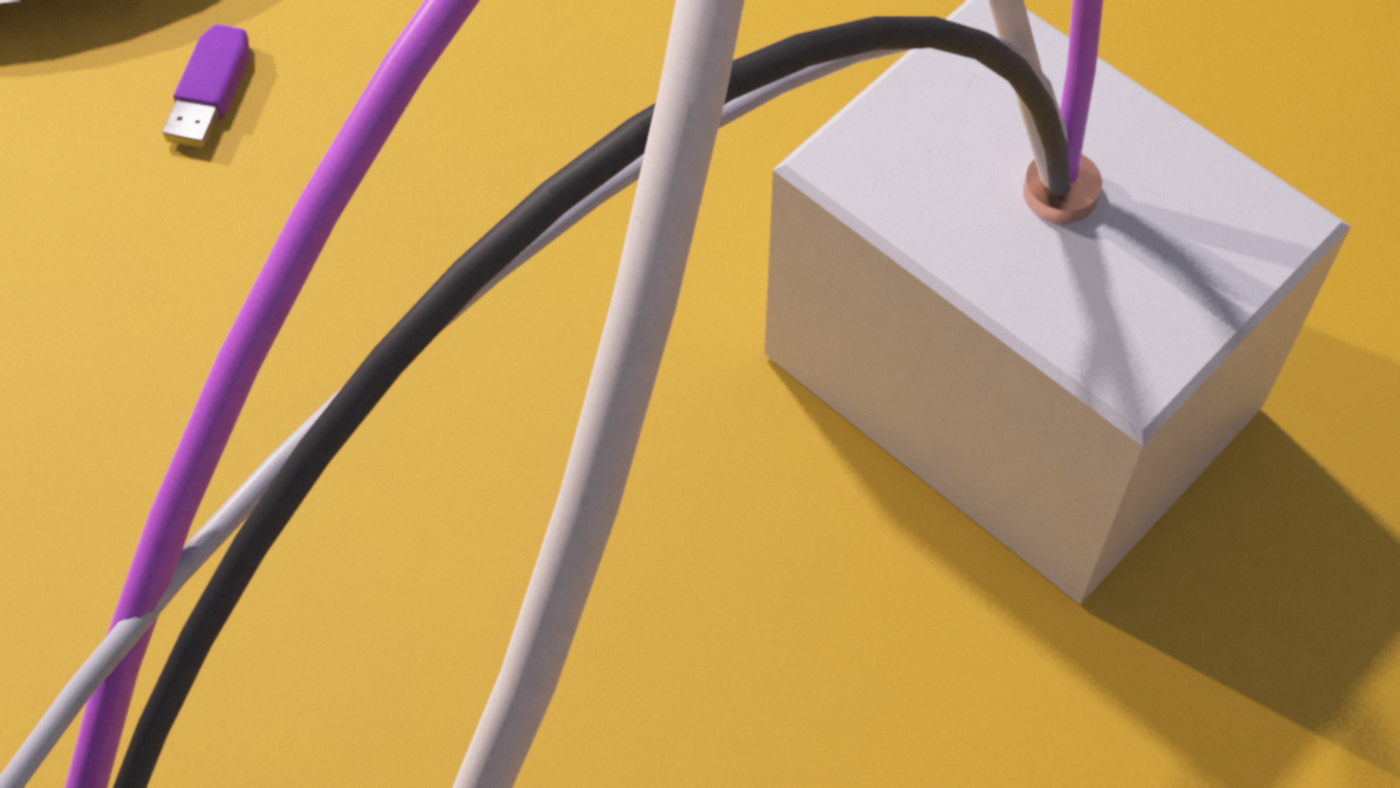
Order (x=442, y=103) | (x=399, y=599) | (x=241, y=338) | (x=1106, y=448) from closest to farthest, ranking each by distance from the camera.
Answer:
(x=241, y=338), (x=1106, y=448), (x=399, y=599), (x=442, y=103)

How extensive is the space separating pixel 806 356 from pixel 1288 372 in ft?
0.43

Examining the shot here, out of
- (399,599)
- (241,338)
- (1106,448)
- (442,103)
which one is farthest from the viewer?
(442,103)

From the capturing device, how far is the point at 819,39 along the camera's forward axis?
0.883ft

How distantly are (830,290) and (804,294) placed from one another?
1.3cm

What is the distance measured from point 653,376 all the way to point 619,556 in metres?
0.29

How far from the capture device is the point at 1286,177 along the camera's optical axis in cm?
55.4

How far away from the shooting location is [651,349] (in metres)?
0.21

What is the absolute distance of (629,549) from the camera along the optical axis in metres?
0.50

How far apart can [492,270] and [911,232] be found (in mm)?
206

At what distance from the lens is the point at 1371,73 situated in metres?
0.57

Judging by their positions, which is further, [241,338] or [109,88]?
[109,88]

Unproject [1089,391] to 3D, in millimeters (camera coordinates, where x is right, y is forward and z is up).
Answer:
(83, 421, 1)

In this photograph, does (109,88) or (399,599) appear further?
(109,88)

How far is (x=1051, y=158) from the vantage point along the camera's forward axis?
409mm

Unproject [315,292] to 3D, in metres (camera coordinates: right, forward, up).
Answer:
(-0.105, 0.536, 0.028)

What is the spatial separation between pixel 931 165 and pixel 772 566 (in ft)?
0.36

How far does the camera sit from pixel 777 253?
479 mm

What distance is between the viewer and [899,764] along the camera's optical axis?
0.47 meters

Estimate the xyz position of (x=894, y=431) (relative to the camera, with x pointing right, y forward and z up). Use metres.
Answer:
(0.049, 0.497, -0.009)

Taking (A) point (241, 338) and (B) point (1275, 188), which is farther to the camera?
(B) point (1275, 188)

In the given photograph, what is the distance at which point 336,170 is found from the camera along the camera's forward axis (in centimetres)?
27.5

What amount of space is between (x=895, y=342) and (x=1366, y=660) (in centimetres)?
14.1
